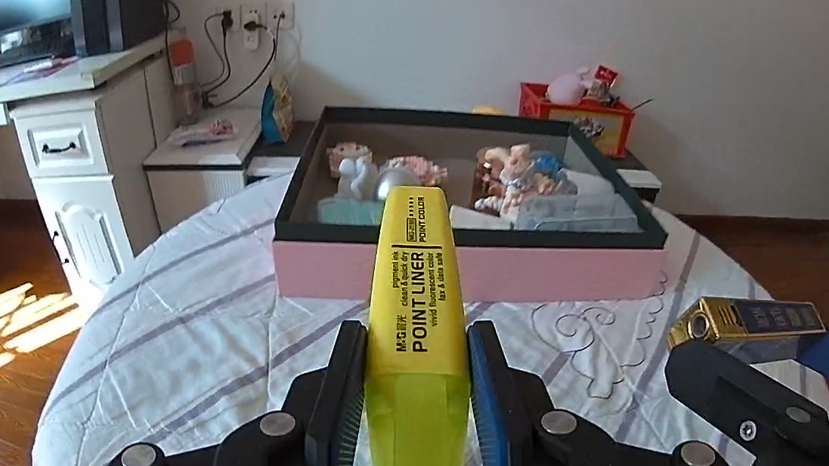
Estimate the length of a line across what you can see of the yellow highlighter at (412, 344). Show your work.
Actual size ~ 2.4 cm
Endpoints: (367, 344), (465, 344)
Size in the image = 465 - 367 = 98 px
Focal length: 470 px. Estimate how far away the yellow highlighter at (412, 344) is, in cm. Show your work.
Depth = focal length * actual size / size in the image = 470 * 2.4 / 98 = 11.5 cm
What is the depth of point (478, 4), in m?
1.34
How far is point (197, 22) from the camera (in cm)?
127.6
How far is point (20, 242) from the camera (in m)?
1.41
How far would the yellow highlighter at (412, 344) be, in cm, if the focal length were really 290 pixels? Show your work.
Depth = focal length * actual size / size in the image = 290 * 2.4 / 98 = 7.1 cm
